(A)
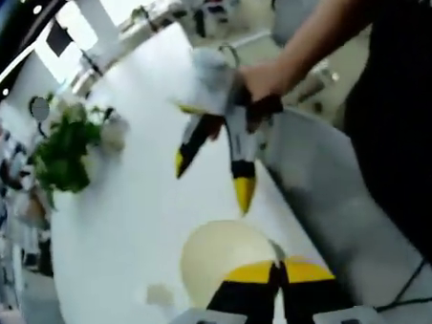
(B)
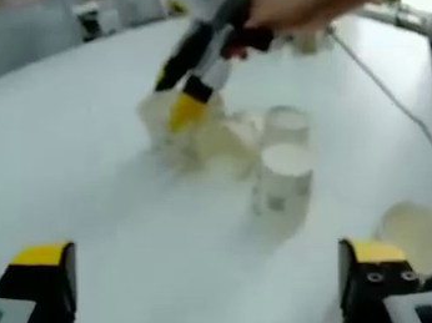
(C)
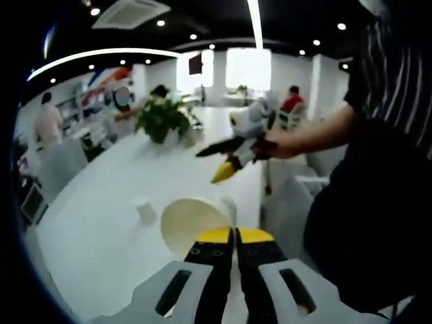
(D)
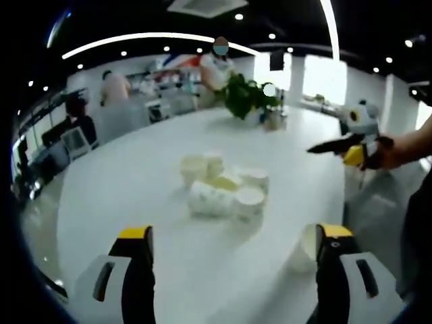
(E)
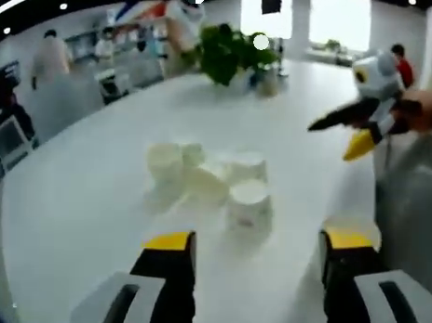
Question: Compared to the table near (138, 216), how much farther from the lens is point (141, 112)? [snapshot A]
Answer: 10.4 inches

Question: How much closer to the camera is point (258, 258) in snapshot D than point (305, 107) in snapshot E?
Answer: 17.6 inches

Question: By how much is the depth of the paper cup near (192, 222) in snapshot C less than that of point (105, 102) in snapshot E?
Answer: 93.8 inches

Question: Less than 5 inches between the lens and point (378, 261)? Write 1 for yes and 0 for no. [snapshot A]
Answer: 0

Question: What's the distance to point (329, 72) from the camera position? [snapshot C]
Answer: 121.6 inches

